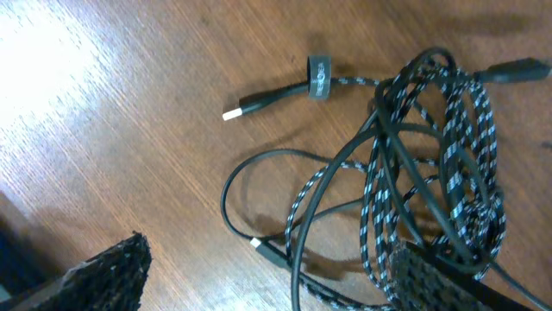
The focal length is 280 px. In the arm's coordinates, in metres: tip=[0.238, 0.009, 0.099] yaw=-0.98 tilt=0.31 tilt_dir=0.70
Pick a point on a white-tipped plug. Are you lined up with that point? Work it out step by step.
White-tipped plug: pixel (233, 113)
Going straight down, the gripper lands at: (280, 179)
Gap right in the picture: about -0.033 m
Gap up in the picture: about 0.048 m
Picture right, in the arm's axes = (cos(yaw), sin(yaw)) = (cos(-0.98), sin(-0.98)) = (0.557, -0.830)
Picture up, in the arm's axes = (-sin(yaw), cos(yaw)) = (0.830, 0.557)
Move = gap right * picture right + gap up * picture up = -0.033 * (0.557, -0.830) + 0.048 * (0.830, 0.557) = (0.021, 0.054) m
Target = tip + move = (0.238, 0.009) + (0.021, 0.054) = (0.259, 0.063) m
Distance to move = sqrt(0.021^2 + 0.054^2) = 0.058 m
Lined up (within 0.02 m)? 0.058 >= 0.02, so no
